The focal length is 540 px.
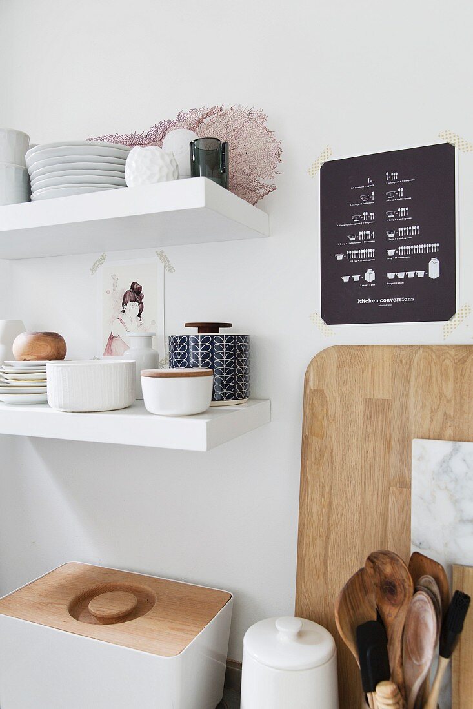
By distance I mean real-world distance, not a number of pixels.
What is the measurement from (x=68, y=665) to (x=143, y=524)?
333 mm

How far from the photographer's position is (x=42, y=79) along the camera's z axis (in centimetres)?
140

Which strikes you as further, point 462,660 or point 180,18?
point 180,18

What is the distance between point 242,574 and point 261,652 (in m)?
0.29

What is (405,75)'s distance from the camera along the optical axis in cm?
99

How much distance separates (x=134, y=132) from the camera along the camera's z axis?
4.15 feet

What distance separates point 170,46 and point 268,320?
26.3 inches

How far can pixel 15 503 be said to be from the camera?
1.47 metres

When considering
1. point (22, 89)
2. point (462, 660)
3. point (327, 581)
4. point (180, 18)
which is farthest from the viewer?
point (22, 89)

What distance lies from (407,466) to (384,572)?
0.63 ft

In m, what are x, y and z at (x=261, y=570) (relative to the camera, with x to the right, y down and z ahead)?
(0.05, 0.46, 1.14)

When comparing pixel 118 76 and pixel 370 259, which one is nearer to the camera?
pixel 370 259

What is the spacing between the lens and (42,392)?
1112 millimetres

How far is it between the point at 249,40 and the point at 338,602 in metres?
1.09

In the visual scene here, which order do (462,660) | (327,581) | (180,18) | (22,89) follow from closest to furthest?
(462,660)
(327,581)
(180,18)
(22,89)

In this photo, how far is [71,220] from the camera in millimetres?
1016

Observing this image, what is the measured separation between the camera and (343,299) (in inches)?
41.2

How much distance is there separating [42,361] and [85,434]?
25 centimetres

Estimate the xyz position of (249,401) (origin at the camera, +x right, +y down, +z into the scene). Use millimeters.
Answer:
(27, 97, 1111)

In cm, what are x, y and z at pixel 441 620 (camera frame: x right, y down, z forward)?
(29, 38, 77)

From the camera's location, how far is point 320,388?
102 cm

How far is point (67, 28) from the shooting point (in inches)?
53.3
